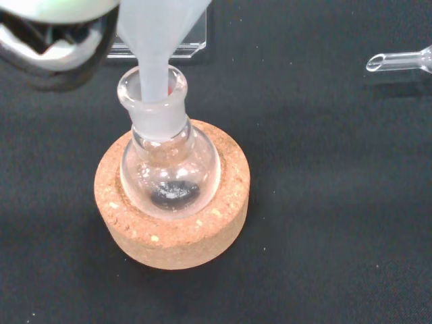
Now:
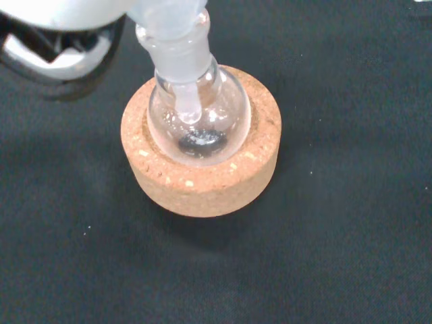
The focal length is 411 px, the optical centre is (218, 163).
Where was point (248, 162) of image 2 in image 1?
[213, 219]
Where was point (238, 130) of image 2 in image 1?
[208, 186]
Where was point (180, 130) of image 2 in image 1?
[151, 185]
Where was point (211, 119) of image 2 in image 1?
[182, 174]
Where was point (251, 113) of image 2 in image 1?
[221, 169]
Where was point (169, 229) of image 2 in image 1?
[136, 280]
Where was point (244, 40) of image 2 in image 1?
[225, 93]
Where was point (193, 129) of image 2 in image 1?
[163, 184]
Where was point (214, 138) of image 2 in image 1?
[184, 192]
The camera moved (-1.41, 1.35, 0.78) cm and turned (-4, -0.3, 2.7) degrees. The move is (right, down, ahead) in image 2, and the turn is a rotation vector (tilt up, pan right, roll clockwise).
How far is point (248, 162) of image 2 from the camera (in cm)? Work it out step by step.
Same point in image 1: (213, 219)
Lens distortion: small
With the camera's turn undone = (213, 219) rotated by (4, 0.3, -2.7) degrees = (217, 190)
Parallax in x = 217 − 248 = -31 px
Pixels from centre = 217 − 218 = -1 px
Depth = (focal length × move right − pixels from centre × move ahead) / parallax = (411 × (-1.41) − (-1) × 0.78) / (-31) = (-579.51 − (-0.78)) / (-31) = -578.73 / (-31) = 18.7 cm
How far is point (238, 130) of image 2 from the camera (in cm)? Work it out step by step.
Same point in image 1: (208, 186)
Lens distortion: small
With the camera's turn undone = (208, 186) rotated by (4, 0.3, -2.7) degrees = (211, 158)
Parallax in y = 158 − 130 = 28 px
Pixels from centre = 158 − 163 = -5 px
Depth = (focal length × move down − pixels from centre × move ahead) / parallax = (411 × 1.35 − (-5) × 0.78) / 28 = (554.85 − (-3.9)) / 28 = 558.75 / 28 = 20.0 cm
